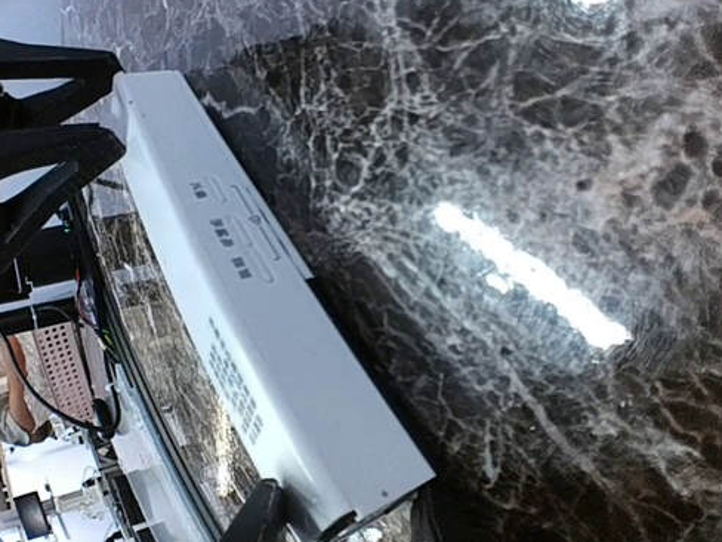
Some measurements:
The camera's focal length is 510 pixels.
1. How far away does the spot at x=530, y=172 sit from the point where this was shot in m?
0.066 m
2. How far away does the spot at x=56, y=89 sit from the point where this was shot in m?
0.157 m
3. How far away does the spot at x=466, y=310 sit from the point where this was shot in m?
0.082 m
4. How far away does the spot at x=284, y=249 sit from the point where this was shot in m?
0.114 m
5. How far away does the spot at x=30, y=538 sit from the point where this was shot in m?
2.617 m
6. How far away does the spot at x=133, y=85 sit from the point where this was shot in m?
0.143 m
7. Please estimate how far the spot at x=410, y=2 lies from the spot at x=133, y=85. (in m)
0.106 m
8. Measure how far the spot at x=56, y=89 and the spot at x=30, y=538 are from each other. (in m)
3.763 m
